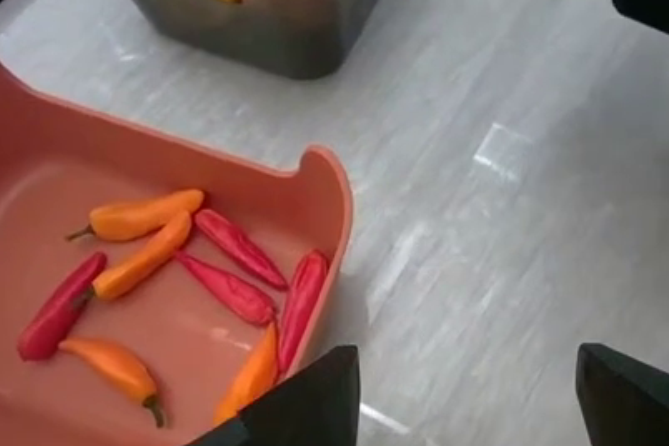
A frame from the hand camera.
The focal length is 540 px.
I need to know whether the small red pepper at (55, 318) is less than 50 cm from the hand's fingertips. Yes
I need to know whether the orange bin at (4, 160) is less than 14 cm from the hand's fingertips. No
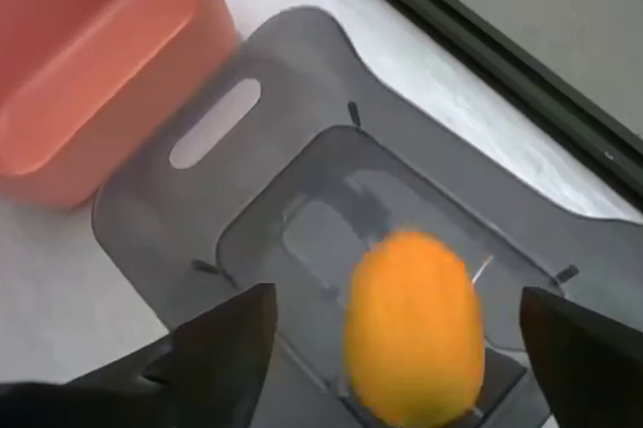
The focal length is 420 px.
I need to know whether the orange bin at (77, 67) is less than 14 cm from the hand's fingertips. No
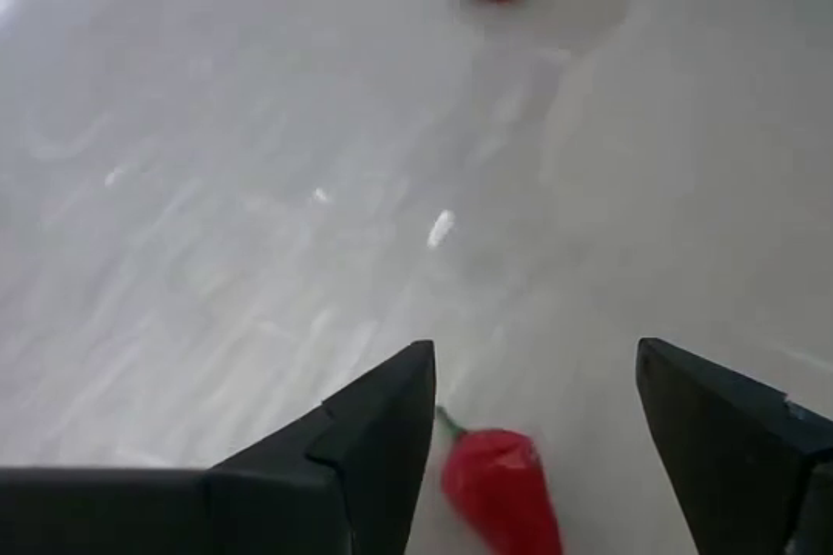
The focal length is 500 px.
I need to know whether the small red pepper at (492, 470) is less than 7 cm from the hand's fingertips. Yes
